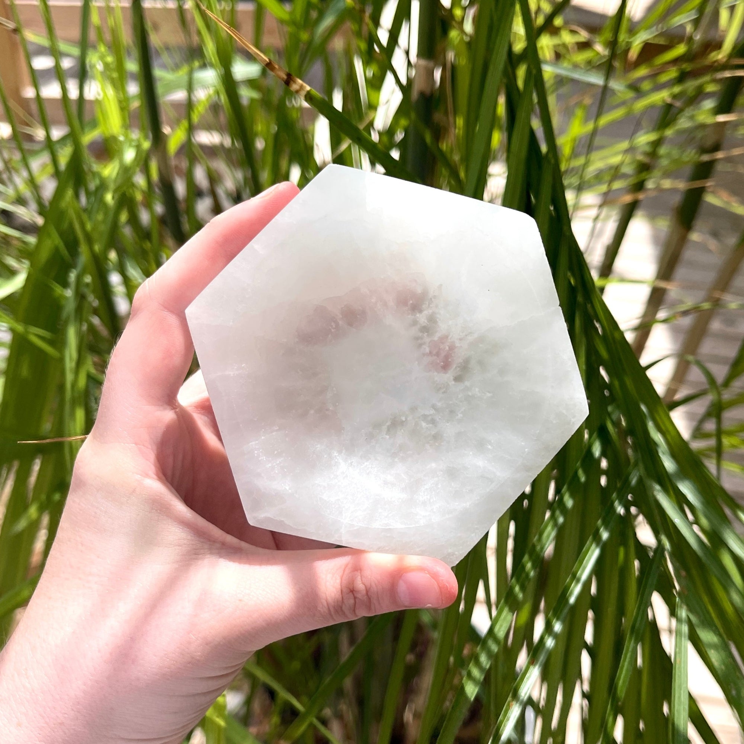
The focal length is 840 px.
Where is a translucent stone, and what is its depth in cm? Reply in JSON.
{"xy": [386, 364], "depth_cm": 26.8}
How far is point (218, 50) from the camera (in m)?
0.30
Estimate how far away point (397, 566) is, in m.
0.25
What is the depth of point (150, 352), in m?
0.29
